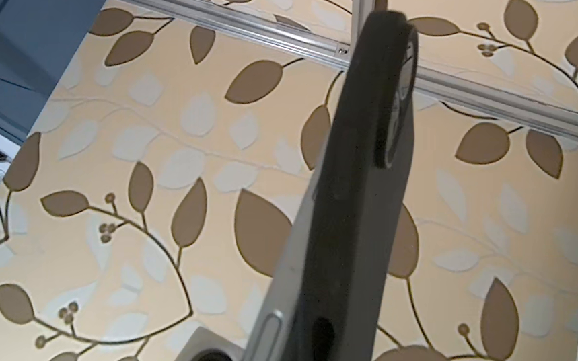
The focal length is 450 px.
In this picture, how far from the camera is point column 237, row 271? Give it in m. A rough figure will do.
around 0.75m
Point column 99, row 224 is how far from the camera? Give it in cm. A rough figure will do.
around 79cm
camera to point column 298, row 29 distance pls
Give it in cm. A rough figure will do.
around 82cm
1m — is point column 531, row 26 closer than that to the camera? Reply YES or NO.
YES
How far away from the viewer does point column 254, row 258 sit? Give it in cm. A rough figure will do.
around 75cm
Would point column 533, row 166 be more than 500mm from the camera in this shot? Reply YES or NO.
YES
